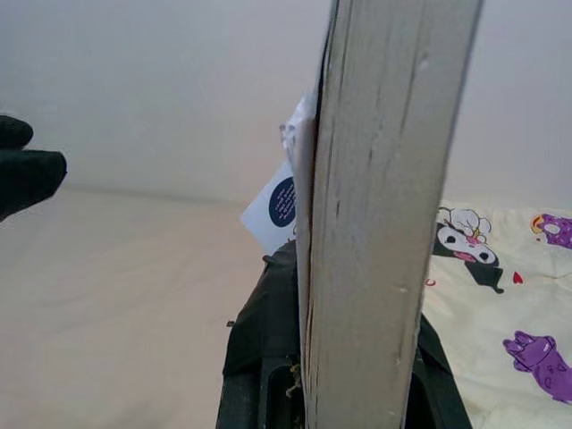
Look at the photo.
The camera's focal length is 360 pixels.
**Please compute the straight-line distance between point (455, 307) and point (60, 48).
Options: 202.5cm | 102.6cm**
102.6cm

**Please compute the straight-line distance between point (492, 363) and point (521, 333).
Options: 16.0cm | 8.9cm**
8.9cm

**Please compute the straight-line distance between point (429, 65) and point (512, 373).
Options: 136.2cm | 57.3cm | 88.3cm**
57.3cm

